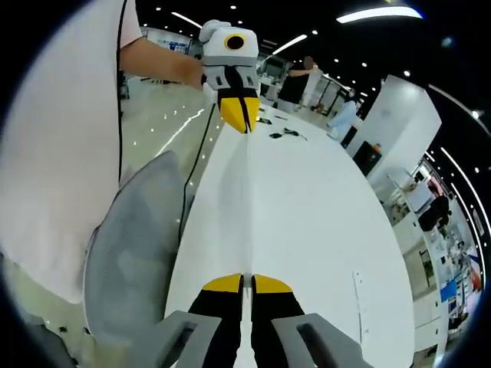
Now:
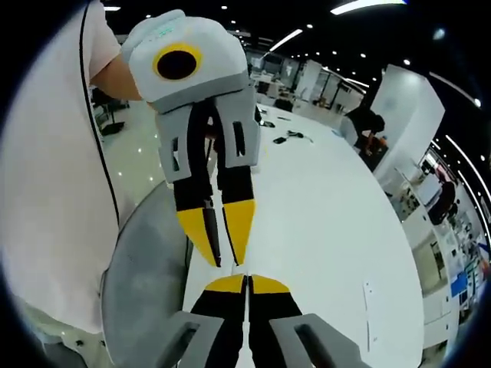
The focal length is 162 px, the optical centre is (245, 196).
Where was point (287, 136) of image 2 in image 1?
[283, 132]
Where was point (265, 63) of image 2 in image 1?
[266, 65]
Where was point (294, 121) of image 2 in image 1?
[291, 121]
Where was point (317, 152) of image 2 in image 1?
[311, 151]
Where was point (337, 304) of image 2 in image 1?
[328, 291]
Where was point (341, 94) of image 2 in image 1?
[339, 102]
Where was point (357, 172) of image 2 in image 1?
[348, 172]
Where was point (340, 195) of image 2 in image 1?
[331, 189]
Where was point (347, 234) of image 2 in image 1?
[338, 225]
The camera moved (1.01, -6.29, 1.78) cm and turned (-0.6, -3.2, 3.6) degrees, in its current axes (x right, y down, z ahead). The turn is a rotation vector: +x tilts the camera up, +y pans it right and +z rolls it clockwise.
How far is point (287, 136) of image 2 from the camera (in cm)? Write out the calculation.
Match in image 1: (283, 132)
Lens distortion: too large to triangulate
Depth ≈ 101.6 cm
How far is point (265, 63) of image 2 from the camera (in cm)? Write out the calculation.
Match in image 1: (266, 65)
Lens distortion: too large to triangulate
Depth ≈ 443.5 cm
